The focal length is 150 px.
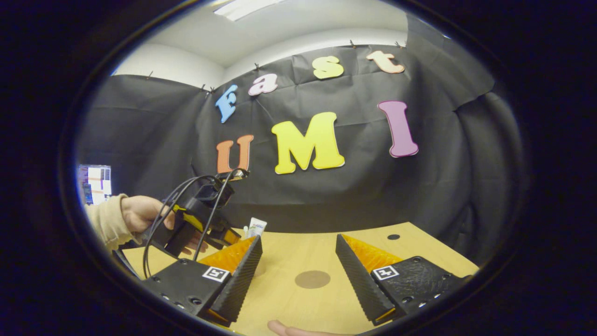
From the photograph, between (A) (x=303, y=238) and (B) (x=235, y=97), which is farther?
(B) (x=235, y=97)

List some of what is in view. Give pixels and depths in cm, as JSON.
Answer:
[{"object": "coaster", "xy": [312, 279], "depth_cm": 31.3}]

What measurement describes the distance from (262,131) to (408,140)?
2.491 feet

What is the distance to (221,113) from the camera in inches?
38.75

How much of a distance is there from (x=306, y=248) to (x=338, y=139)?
54.5 centimetres

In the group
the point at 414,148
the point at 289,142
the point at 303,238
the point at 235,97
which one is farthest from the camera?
the point at 235,97

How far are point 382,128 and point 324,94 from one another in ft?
1.243

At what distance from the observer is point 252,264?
0.332 feet

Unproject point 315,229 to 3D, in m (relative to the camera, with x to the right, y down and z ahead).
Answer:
(0.078, 0.320, 0.684)

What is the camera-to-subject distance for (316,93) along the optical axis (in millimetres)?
724

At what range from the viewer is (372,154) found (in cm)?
57.2

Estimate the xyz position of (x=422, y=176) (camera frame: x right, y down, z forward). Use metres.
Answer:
(0.544, 0.020, 0.492)

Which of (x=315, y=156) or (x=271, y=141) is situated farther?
(x=271, y=141)

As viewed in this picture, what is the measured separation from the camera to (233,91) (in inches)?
37.94

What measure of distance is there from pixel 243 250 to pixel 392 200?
2.111 feet

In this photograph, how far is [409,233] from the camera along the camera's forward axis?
0.443 m

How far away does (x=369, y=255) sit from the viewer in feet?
0.303

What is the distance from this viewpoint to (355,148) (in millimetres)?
611
